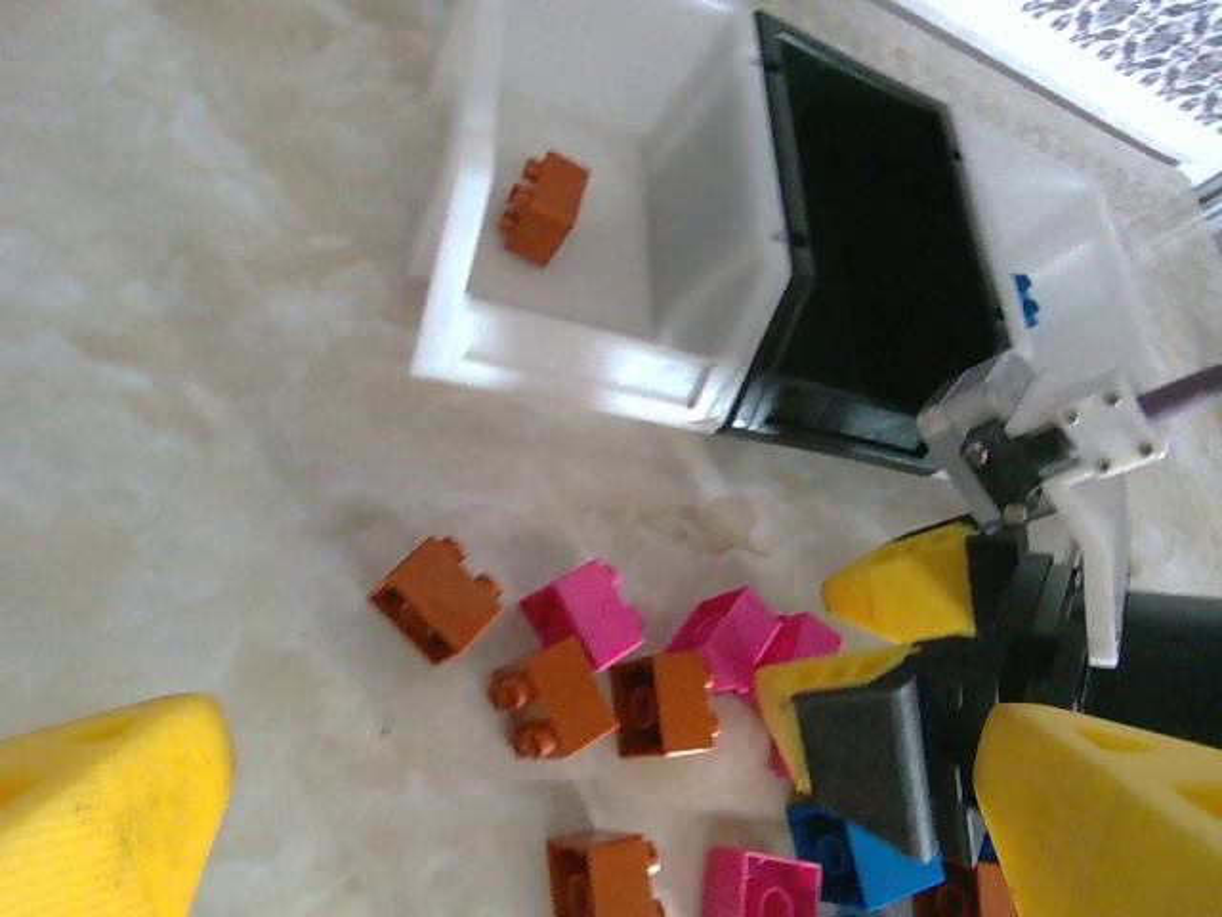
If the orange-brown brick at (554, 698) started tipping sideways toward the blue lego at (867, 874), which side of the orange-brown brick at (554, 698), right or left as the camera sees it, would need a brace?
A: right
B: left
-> A
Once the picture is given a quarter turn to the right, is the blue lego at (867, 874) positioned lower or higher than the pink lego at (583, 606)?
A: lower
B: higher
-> A
